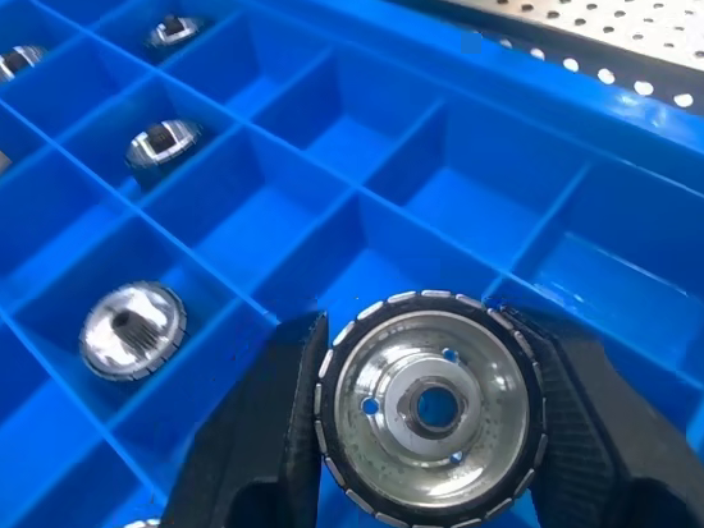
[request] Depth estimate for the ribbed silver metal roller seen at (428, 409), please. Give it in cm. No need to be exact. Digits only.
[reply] 8
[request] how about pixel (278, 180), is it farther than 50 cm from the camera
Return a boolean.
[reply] false
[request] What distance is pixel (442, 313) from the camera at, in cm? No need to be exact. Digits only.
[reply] 8
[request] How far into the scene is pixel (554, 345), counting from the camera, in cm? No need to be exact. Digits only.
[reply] 8
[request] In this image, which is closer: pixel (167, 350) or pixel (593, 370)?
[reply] pixel (593, 370)
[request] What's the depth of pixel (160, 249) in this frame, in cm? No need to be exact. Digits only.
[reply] 18
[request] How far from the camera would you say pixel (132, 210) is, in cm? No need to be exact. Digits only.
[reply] 17
